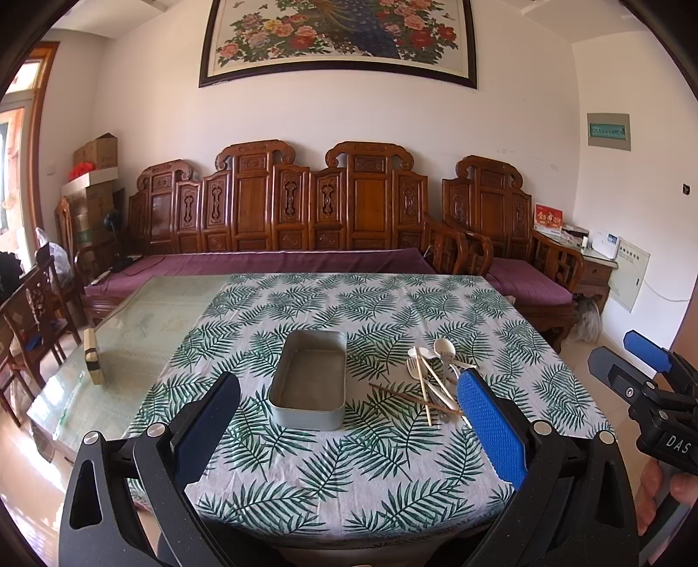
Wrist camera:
1. From the camera's point of view, is the spot at (x=273, y=183) more than 10 ft away?
No
2. From the camera's point of view, is the spot at (x=248, y=366) more than 3 ft away?
No
3. From the camera's point of view, is the spot at (x=201, y=163) more than 2.2 ft away?
Yes
4. From the camera's point of view, is the spot at (x=331, y=111) more than 2.8 ft away?
Yes
